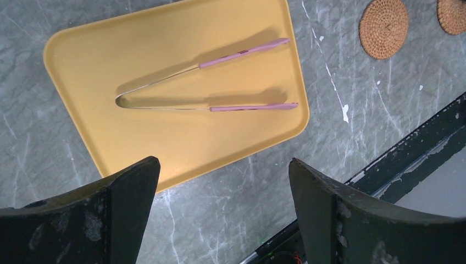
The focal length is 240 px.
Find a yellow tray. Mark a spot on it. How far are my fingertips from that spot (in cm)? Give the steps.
Where the fingertips would meet: at (222, 161), depth ~ 14.9 cm
Yellow tray: at (109, 55), depth ~ 28.4 cm
Ahead = object depth - fingertip depth = 28.4 - 14.9 = 13.5 cm
Right of the fingertips ~ -14.3 cm
Down from the fingertips ~ -11.2 cm
Straight-line distance = sqrt(ahead**2 + right**2 + down**2) = sqrt(13.5**2 + (-14.3)**2 + (-11.2)**2) = 22.6 cm
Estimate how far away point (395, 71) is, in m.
0.422
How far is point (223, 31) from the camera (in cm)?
31.7
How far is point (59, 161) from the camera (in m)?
0.294
